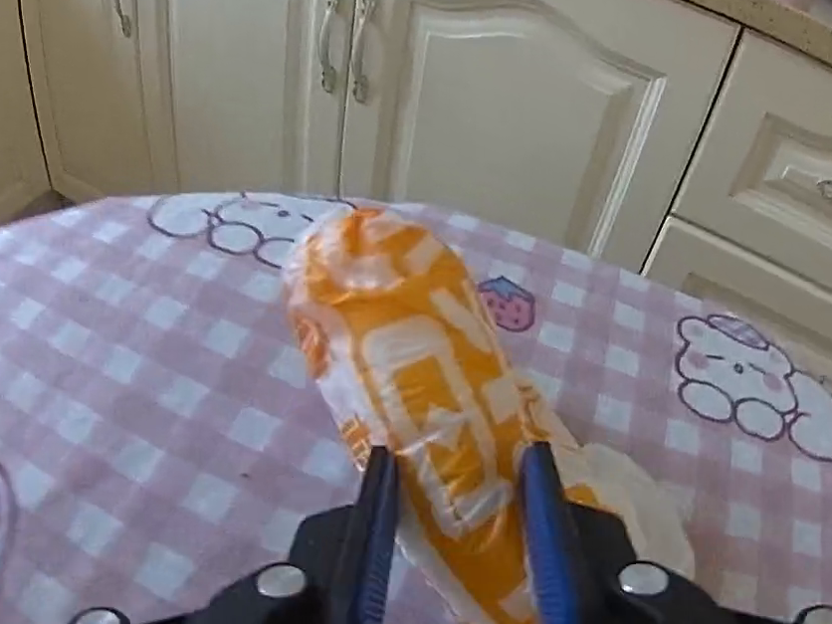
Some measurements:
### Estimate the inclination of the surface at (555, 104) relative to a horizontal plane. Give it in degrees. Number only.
89

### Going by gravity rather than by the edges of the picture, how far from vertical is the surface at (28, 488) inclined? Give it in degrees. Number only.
90

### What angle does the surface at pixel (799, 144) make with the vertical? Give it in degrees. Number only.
1

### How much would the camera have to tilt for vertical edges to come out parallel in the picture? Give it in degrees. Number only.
45

